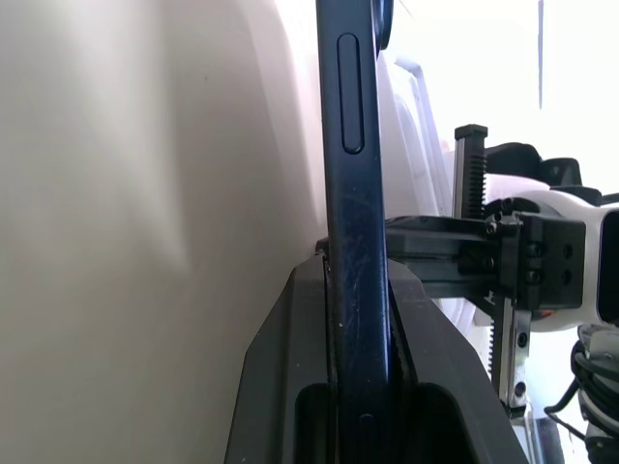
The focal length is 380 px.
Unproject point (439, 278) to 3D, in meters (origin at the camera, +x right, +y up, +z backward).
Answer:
(0.046, -0.017, -0.138)

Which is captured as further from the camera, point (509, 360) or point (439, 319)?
point (509, 360)

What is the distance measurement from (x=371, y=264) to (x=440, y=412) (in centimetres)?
2.4

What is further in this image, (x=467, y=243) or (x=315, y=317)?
(x=467, y=243)

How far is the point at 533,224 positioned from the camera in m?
0.136

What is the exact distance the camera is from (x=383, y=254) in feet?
0.208

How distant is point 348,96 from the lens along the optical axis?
0.066 meters

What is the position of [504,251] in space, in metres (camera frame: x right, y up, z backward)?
(0.072, -0.007, -0.142)

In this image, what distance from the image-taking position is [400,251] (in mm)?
128

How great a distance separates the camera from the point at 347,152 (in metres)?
0.066

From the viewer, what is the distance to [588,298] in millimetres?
143

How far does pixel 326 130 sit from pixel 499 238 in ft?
0.342

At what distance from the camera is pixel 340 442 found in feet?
0.200

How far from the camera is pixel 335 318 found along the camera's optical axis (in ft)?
0.205

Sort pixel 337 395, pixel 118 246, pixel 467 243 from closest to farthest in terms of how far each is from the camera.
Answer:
pixel 337 395 → pixel 118 246 → pixel 467 243

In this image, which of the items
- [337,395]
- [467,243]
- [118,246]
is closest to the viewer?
[337,395]

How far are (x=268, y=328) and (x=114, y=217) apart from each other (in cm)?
4.6

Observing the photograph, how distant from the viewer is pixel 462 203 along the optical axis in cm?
17.3

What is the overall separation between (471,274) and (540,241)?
0.086 feet

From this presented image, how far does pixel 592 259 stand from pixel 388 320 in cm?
12.2

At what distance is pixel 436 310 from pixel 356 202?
0.027m

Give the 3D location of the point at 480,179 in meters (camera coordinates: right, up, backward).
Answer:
(0.077, 0.025, -0.175)

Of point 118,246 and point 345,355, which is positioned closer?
point 345,355
